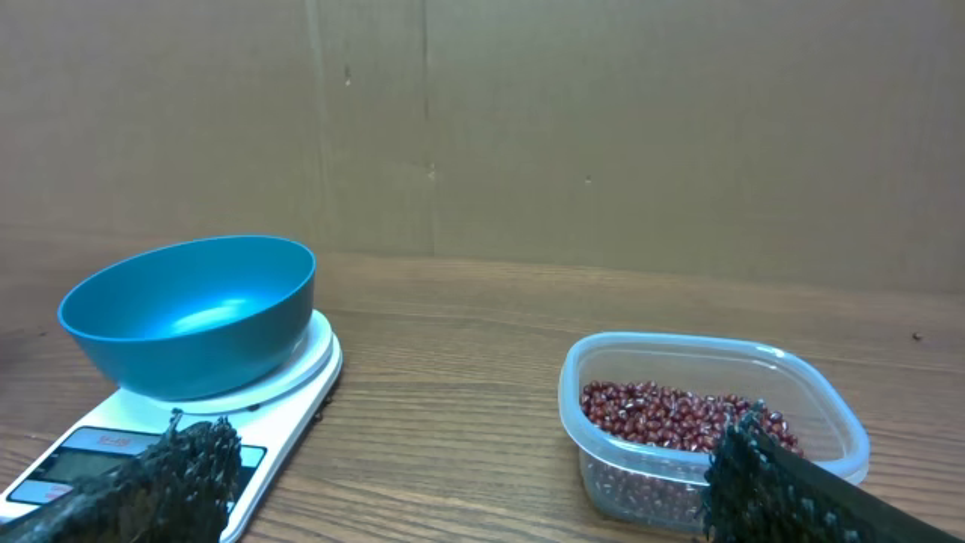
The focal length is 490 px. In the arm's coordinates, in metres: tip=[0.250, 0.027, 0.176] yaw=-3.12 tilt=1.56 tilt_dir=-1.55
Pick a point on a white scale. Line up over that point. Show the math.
White scale: pixel (287, 395)
Spot straight below the gripper: below the picture
Offset right in the picture ≈ -0.141 m
Offset up in the picture ≈ 0.213 m
Picture right, in the arm's axes = (cos(yaw), sin(yaw)) = (cos(-3.12), sin(-3.12)) = (-1.000, -0.022)
Picture up, in the arm's axes = (-sin(yaw), cos(yaw)) = (0.022, -1.000)
Move = offset right × picture right + offset up × picture up = -0.141 × (-1.000, -0.022) + 0.213 × (0.022, -1.000) = (0.146, -0.210) m
Target = tip + move = (0.250, 0.027) + (0.146, -0.210) = (0.396, -0.183) m
Length of the move = √(0.146² + (-0.210)²) = 0.256 m
Lined up before moving (within 0.02 m)? 0.256 ≥ 0.02, so no
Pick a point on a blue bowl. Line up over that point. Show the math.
Blue bowl: pixel (190, 308)
Spot straight below the gripper: below the picture
Offset right in the picture ≈ -0.249 m
Offset up in the picture ≈ 0.290 m
Picture right, in the arm's axes = (cos(yaw), sin(yaw)) = (cos(-3.12), sin(-3.12)) = (-1.000, -0.022)
Picture up, in the arm's axes = (-sin(yaw), cos(yaw)) = (0.022, -1.000)
Move = offset right × picture right + offset up × picture up = -0.249 × (-1.000, -0.022) + 0.290 × (0.022, -1.000) = (0.255, -0.285) m
Target = tip + move = (0.250, 0.027) + (0.255, -0.285) = (0.505, -0.258) m
Length of the move = √(0.255² + (-0.285)²) = 0.382 m
Lined up before moving (within 0.02 m)? 0.382 ≥ 0.02, so no
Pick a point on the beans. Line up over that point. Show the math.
Beans: pixel (680, 414)
Spot straight below the gripper: below the picture
Offset right in the picture ≈ 0.129 m
Offset up in the picture ≈ 0.172 m
Picture right, in the arm's axes = (cos(yaw), sin(yaw)) = (cos(-3.12), sin(-3.12)) = (-1.000, -0.022)
Picture up, in the arm's axes = (-sin(yaw), cos(yaw)) = (0.022, -1.000)
Move = offset right × picture right + offset up × picture up = 0.129 × (-1.000, -0.022) + 0.172 × (0.022, -1.000) = (-0.125, -0.175) m
Target = tip + move = (0.250, 0.027) + (-0.125, -0.175) = (0.125, -0.148) m
Length of the move = √((-0.125)² + (-0.175)²) = 0.215 m
Lined up before moving (within 0.02 m)? 0.215 ≥ 0.02, so no
